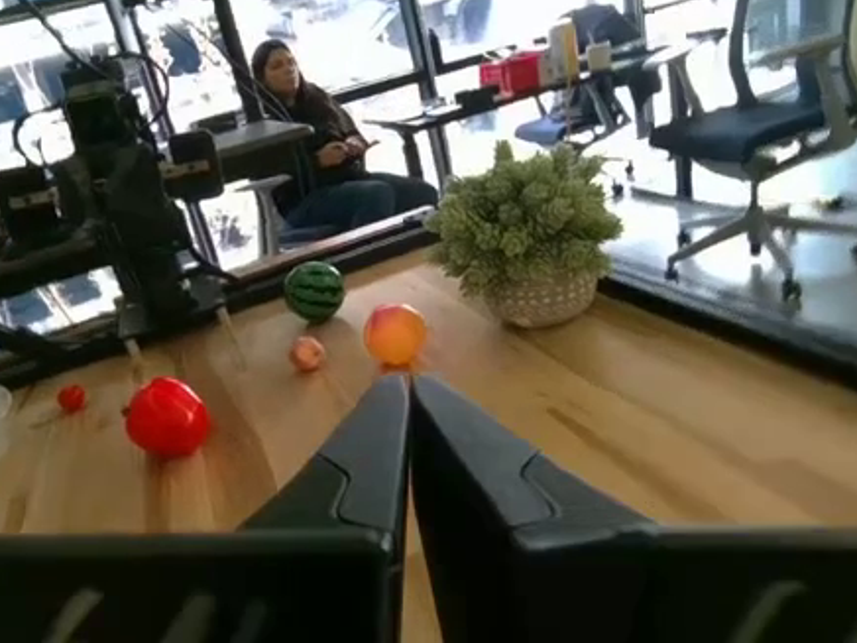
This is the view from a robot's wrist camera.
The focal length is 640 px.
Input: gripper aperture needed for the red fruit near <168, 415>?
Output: 6.0 cm.
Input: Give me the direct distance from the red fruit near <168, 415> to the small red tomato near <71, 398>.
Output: 19.9 cm.
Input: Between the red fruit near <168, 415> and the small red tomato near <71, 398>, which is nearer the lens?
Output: The red fruit.
